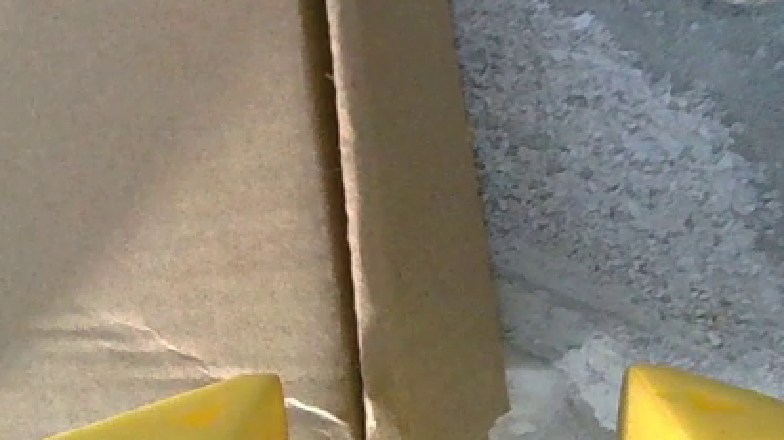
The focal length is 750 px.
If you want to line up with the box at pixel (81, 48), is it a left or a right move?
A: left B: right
A
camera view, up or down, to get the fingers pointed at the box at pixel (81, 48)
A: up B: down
A
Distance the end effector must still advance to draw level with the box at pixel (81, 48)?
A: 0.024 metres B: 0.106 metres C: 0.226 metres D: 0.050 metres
D
